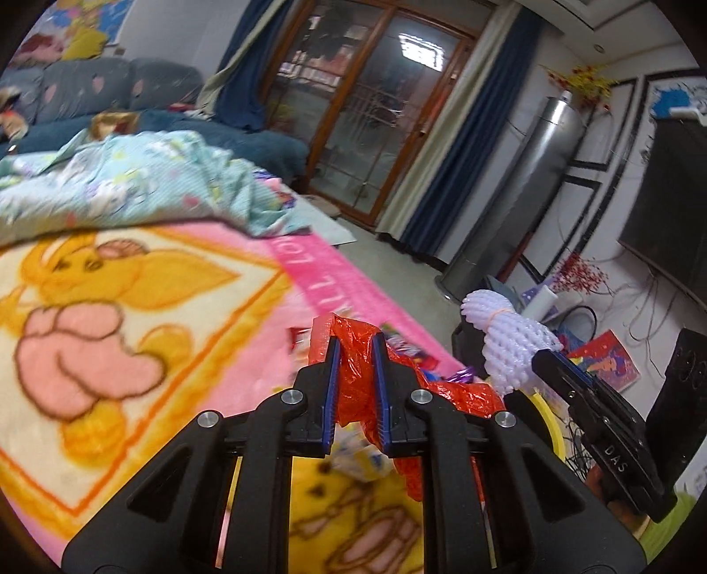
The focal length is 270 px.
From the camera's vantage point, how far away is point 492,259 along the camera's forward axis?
1827 mm

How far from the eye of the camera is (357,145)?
2.32m

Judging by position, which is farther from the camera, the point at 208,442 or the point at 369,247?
the point at 369,247

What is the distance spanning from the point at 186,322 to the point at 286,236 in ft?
0.94

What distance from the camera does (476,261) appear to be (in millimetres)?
1824

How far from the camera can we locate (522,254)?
1.82m

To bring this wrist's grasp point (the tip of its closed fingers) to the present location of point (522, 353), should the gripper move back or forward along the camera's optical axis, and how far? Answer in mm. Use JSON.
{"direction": "forward", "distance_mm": 31}

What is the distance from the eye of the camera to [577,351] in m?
0.82

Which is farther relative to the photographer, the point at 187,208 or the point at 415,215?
the point at 415,215

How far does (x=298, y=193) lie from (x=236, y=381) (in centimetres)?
246.2

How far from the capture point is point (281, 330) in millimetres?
302

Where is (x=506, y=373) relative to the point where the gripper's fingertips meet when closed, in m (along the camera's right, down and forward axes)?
(0.107, 0.030, 0.031)

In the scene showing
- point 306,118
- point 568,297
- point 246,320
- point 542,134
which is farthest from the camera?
point 306,118

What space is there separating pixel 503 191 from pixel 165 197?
1.96 metres

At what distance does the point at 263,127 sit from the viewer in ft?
6.73

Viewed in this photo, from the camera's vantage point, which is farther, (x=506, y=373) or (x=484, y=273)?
(x=484, y=273)

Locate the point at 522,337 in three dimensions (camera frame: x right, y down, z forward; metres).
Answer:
(0.124, 0.041, 0.168)

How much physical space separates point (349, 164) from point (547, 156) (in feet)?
5.71

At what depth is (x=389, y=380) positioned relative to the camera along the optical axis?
0.09 meters

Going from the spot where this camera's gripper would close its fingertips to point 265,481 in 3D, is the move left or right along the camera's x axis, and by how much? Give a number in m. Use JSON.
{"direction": "left", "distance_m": 0.019}

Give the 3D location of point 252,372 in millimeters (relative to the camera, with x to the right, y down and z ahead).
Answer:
(-97, 89, 240)

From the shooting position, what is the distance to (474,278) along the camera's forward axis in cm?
190.0

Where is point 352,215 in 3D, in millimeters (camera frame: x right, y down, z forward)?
(-5, -594, 2426)

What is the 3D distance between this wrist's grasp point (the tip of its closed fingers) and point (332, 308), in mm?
246

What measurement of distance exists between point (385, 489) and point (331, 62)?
287.8 cm

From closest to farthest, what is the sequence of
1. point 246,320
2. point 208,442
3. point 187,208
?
1. point 208,442
2. point 246,320
3. point 187,208

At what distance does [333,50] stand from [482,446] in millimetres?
2906
